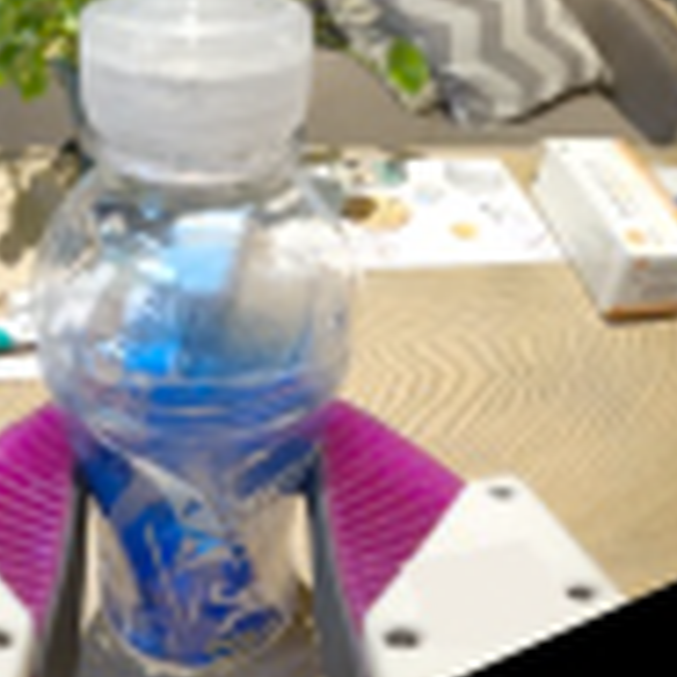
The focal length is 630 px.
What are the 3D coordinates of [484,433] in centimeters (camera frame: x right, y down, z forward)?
(7.7, 5.3, 32.8)

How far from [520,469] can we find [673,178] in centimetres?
34.4

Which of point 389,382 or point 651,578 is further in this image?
point 389,382

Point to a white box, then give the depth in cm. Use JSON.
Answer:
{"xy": [615, 222], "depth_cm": 39.3}

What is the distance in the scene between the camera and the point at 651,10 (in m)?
1.078

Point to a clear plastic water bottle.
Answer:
[192, 323]

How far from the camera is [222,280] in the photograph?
0.306 feet

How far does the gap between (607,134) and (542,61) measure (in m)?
0.195

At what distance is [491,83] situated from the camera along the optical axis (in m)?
1.101

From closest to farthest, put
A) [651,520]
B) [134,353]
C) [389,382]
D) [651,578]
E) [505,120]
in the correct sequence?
1. [134,353]
2. [651,578]
3. [651,520]
4. [389,382]
5. [505,120]

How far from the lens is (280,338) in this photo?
10.0 cm

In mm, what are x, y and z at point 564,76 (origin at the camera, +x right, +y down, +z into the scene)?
(475, -483, 1147)

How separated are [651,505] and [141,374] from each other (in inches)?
11.59

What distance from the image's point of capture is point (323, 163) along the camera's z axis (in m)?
0.514

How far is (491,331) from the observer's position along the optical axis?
387 millimetres

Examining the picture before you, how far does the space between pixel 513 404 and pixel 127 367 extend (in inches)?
11.18

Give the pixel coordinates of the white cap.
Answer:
(192,61)

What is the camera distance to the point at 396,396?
1.127 ft

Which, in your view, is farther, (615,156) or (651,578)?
(615,156)

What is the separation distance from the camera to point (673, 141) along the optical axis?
1.084 metres
